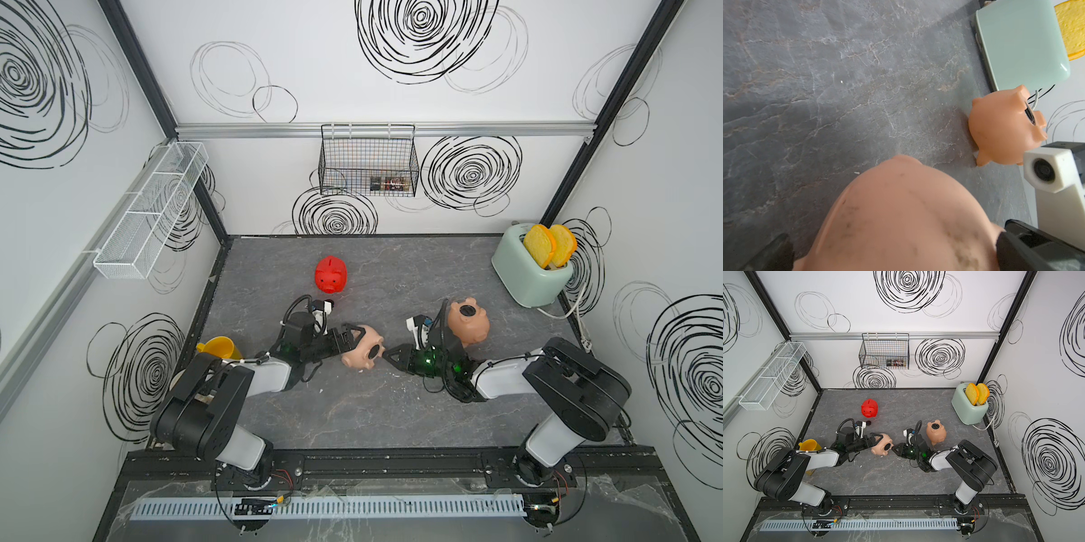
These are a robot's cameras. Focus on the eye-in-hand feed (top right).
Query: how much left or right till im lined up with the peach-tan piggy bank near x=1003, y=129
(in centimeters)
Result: 16.7 centimeters to the right, more or less.
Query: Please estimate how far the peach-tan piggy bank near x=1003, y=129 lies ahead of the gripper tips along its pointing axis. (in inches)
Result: Estimated 8.3 inches.
